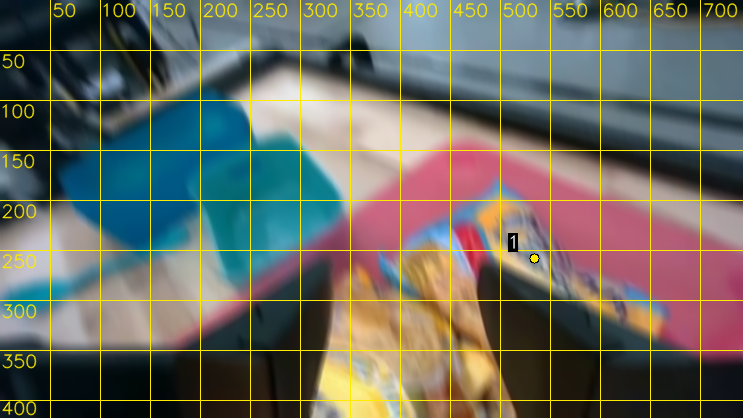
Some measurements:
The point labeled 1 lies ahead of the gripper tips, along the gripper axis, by 9 centimetres.
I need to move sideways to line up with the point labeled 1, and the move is 8 centimetres right.
